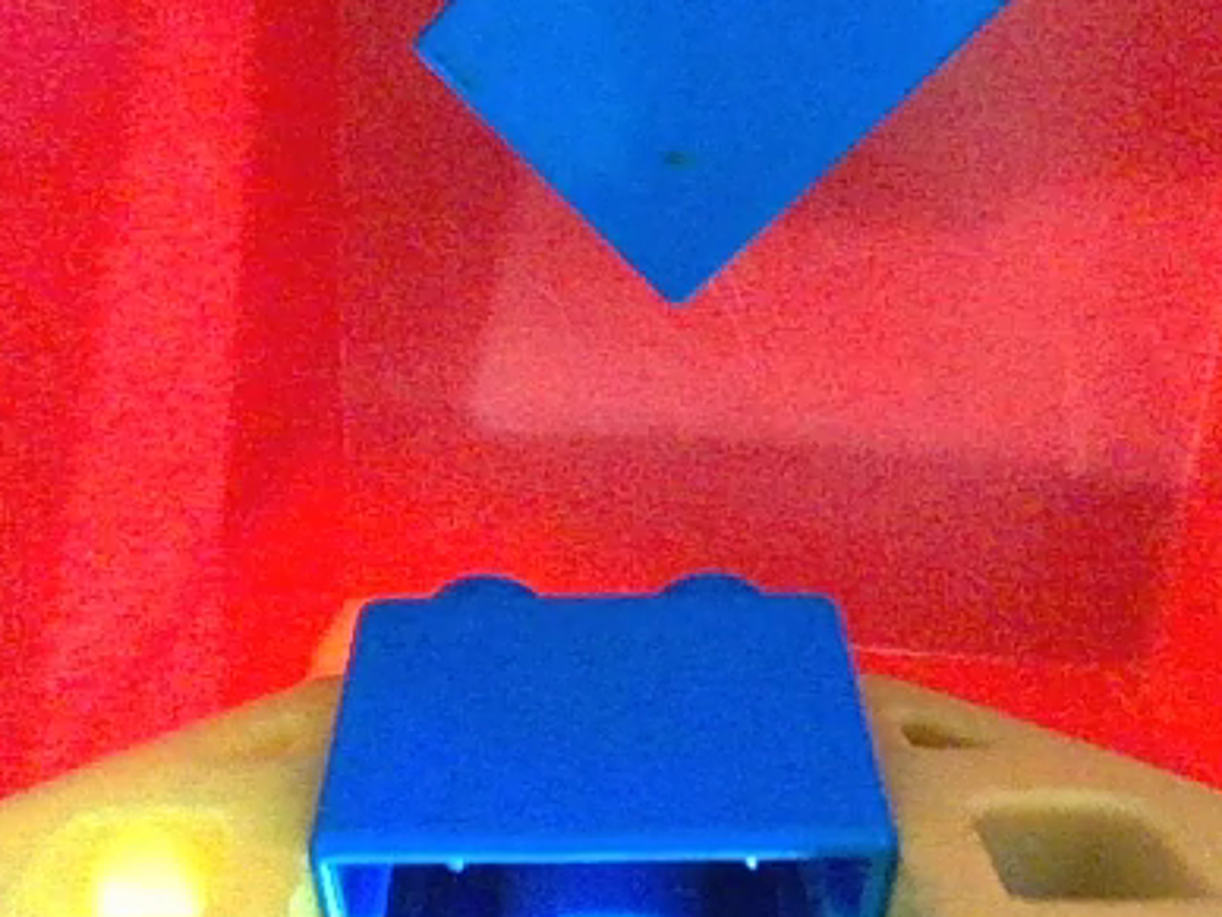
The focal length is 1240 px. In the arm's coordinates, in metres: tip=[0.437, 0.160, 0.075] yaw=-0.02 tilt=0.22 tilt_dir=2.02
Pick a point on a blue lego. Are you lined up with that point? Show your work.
Blue lego: at (603, 776)
Where the gripper would land: (600, 748)
Error right in the image ~ 0.002 m
Error up in the image ~ 0.013 m, ignoring height (the point only appears below the landing spot because of the viewpoint)
Image right, in the arm's axes = (cos(yaw), sin(yaw)) = (cos(-0.02), sin(-0.02)) = (1.000, -0.020)
Image up, in the arm's axes = (-sin(yaw), cos(yaw)) = (0.020, 1.000)
Move = error right * image right + error up * image up = 0.002 * (1.000, -0.020) + 0.013 * (0.020, 1.000) = (0.002, 0.013) m
New position = tip + move = (0.437, 0.160) + (0.002, 0.013) = (0.439, 0.173) m
Length of the move = sqrt(0.002**2 + 0.013**2) = 0.013 m
Lined up (within 0.02 m)? 0.013 < 0.02, so yes
